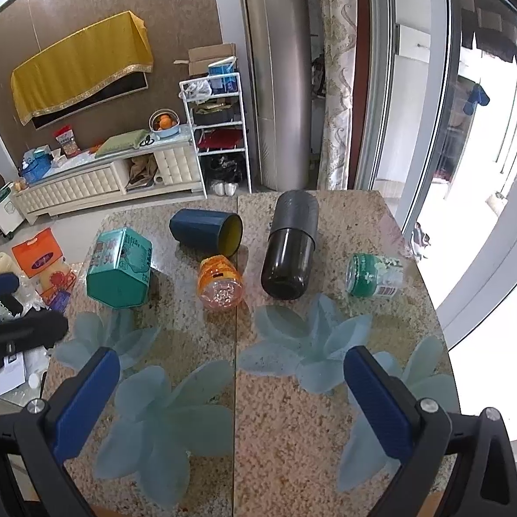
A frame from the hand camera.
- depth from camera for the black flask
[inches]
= 15.2
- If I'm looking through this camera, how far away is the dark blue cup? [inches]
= 16.3
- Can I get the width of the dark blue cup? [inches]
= 2.7
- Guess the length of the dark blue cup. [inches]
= 5.0
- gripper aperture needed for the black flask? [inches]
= 2.7
